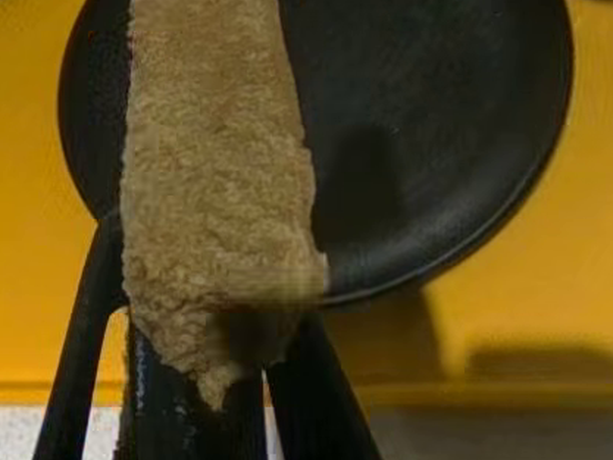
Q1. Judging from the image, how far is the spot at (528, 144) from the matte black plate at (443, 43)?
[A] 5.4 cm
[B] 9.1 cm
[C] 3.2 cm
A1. [A]

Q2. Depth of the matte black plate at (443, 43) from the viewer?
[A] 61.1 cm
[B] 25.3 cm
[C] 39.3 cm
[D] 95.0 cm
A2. [C]

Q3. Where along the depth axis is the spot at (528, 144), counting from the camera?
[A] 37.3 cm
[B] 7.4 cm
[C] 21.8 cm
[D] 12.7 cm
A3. [A]

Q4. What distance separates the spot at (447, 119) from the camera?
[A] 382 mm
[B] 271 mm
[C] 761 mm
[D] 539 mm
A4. [A]

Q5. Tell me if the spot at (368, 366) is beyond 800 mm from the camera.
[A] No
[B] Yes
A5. [A]

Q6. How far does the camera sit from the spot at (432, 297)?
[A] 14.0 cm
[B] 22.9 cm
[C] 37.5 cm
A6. [C]

